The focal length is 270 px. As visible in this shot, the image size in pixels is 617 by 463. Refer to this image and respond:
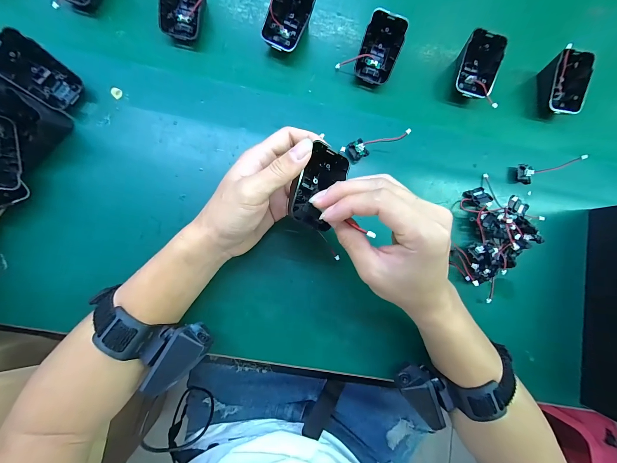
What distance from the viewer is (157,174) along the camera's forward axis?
0.295m

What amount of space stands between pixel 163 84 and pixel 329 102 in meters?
0.191

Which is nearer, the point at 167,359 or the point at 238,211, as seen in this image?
the point at 238,211

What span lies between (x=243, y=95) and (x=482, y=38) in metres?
0.284

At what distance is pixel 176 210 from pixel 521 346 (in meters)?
0.424

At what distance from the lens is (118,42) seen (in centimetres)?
30.6

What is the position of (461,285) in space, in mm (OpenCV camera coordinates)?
(181, 63, 318)

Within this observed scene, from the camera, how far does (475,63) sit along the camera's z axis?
0.328 metres

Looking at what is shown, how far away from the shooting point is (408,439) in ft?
1.300

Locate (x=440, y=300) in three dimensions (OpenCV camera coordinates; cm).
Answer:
(10.4, 5.5, 21.3)

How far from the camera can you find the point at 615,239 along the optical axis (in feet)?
0.996

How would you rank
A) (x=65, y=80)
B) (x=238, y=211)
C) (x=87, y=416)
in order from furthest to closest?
1. (x=65, y=80)
2. (x=87, y=416)
3. (x=238, y=211)

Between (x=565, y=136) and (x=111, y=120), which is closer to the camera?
(x=111, y=120)

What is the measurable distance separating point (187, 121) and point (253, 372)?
0.342 metres

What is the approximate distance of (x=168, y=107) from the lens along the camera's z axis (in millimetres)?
301

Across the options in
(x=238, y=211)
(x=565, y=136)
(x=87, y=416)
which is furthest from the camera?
(x=565, y=136)

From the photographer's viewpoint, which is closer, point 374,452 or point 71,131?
point 71,131

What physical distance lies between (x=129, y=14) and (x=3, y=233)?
28.0cm

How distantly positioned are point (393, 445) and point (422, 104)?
18.47 inches

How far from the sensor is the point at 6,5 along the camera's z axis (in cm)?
31.4

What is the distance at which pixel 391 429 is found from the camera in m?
0.381

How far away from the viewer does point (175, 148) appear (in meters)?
0.298

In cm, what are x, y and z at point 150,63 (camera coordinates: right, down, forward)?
(-18.1, -19.2, 30.8)
